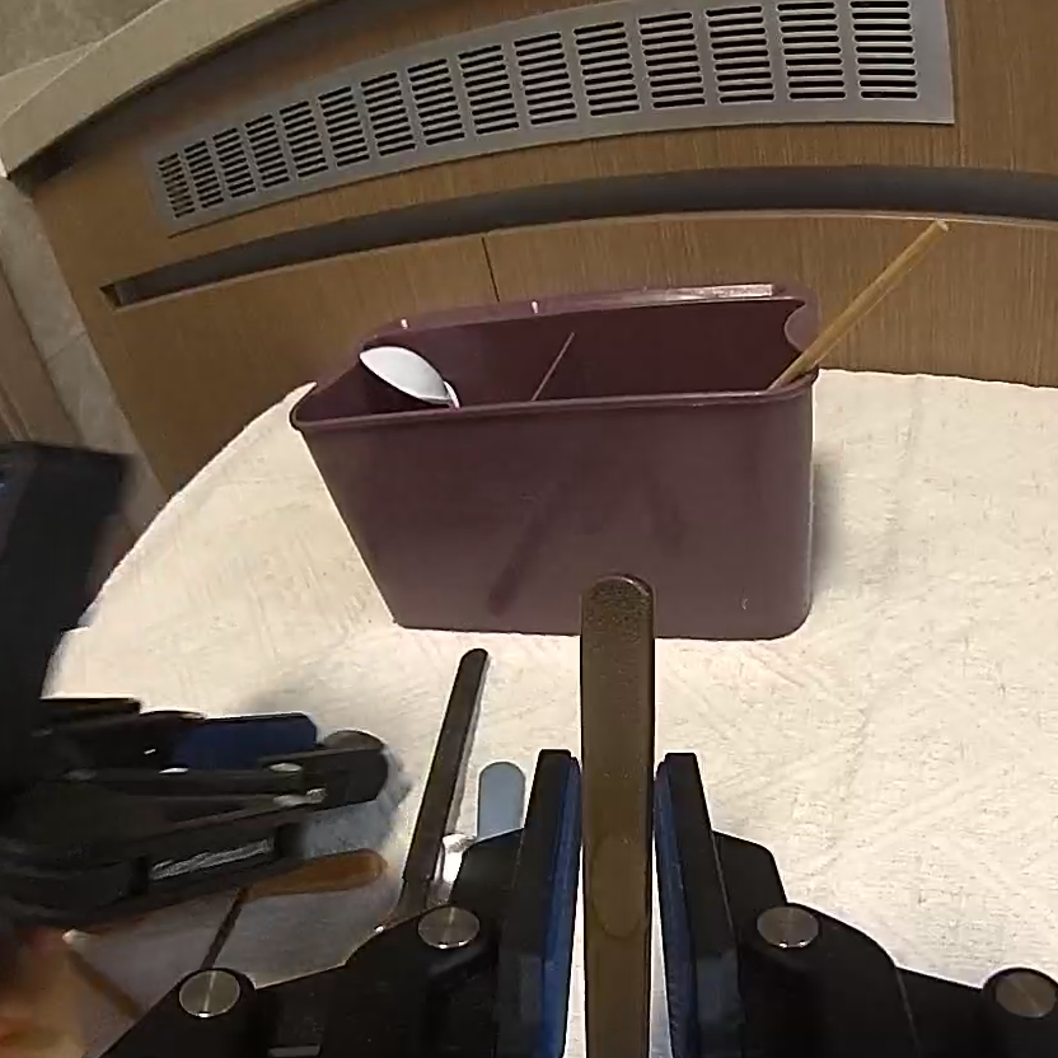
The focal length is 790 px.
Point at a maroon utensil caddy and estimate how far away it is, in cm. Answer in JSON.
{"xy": [611, 435], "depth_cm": 24.2}
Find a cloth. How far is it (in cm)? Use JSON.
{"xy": [972, 762], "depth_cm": 23.2}
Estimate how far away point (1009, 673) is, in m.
0.26
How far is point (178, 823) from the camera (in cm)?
14.7
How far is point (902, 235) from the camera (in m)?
0.38
